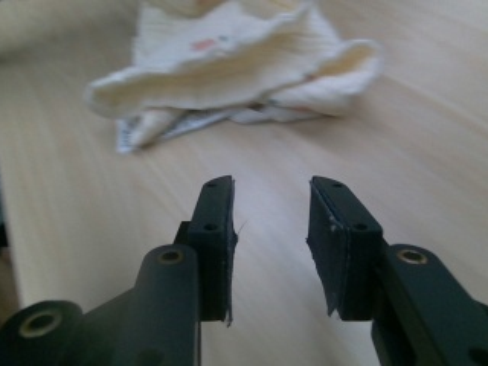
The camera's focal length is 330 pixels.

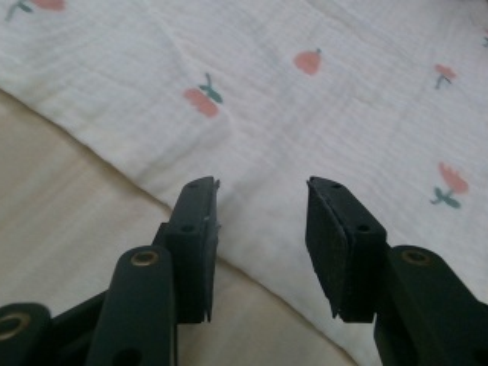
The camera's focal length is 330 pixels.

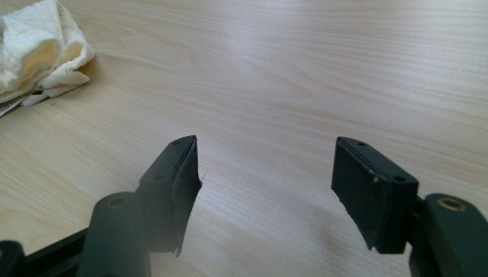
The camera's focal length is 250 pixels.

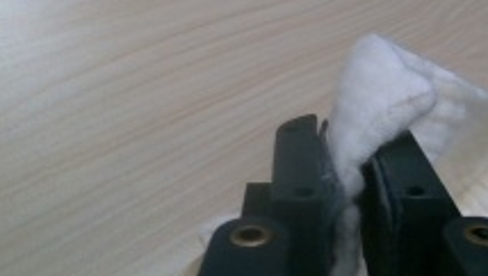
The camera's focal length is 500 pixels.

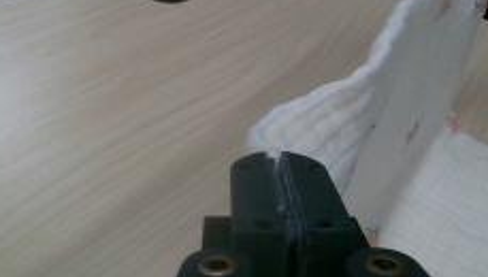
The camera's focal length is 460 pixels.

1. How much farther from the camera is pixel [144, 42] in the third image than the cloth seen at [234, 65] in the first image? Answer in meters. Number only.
0.064
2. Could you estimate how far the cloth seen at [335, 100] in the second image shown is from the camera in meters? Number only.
0.182
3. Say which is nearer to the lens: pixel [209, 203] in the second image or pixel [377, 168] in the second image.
pixel [209, 203] in the second image
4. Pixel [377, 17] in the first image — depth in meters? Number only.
0.226
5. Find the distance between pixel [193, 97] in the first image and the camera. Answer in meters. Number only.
0.199
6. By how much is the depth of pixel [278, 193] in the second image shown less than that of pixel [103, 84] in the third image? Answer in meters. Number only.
0.080
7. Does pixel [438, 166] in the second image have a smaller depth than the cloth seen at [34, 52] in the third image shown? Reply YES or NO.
YES
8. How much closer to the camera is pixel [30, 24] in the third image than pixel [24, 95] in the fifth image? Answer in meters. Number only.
0.098
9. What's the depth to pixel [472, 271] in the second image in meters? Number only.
0.153
